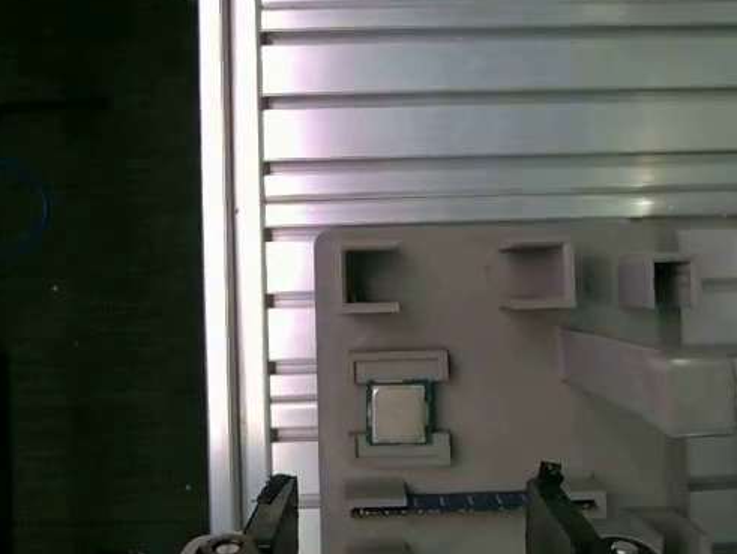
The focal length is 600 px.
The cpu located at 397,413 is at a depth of 338 mm.
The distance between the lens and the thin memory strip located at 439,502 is 339 mm.
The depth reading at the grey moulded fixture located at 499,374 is 352 mm.
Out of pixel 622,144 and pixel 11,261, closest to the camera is pixel 622,144.
